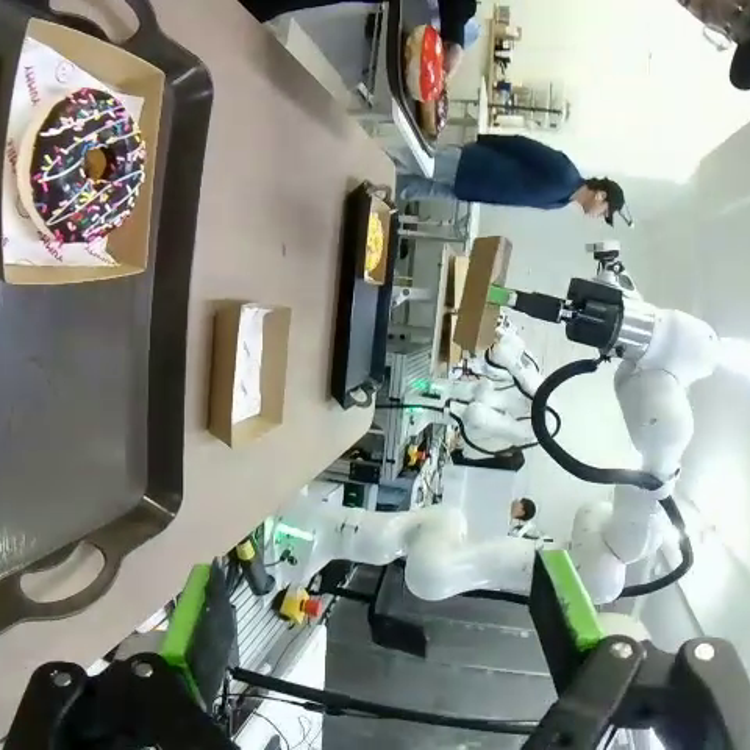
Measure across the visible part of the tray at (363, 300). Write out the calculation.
Real size: about 39.7 cm
Opposite edges: (356, 404), (374, 188)
Apparent size = sqrt((374 - 356)^2 + (404 - 188)^2) = 217 px
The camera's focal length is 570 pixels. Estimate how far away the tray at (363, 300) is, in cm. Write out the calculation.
Distance = focal length * real size / apparent size = 570 * 39.7 / 217 = 104.3 cm
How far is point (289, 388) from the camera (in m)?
0.79
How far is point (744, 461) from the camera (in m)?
2.79
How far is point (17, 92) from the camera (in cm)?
23.2
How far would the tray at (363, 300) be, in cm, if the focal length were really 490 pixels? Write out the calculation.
Distance = focal length * real size / apparent size = 490 * 39.7 / 217 = 89.6 cm
